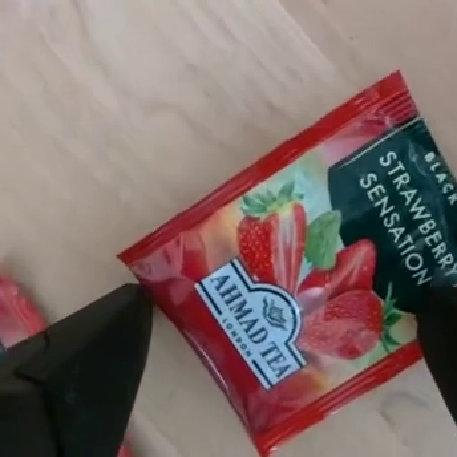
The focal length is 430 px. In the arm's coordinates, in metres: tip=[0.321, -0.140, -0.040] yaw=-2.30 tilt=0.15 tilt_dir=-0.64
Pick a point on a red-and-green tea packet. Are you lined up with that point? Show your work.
Red-and-green tea packet: pixel (283, 270)
Going straight down, the gripper lands at: (284, 291)
Error right in the picture ~ -0.003 m
Error up in the picture ~ 0.015 m
Picture right, in the arm's axes = (cos(yaw), sin(yaw)) = (cos(-2.30), sin(-2.30)) = (-0.666, -0.746)
Picture up, in the arm's axes = (-sin(yaw), cos(yaw)) = (0.746, -0.666)
Move = error right * picture right + error up * picture up = -0.003 * (-0.666, -0.746) + 0.015 * (0.746, -0.666) = (0.013, -0.008) m
New position = tip + move = (0.321, -0.140) + (0.013, -0.008) = (0.334, -0.148) m
Distance to move = sqrt(0.013**2 + (-0.008)**2) = 0.015 m
Lined up (within 0.02 m)? 0.015 < 0.02, so yes
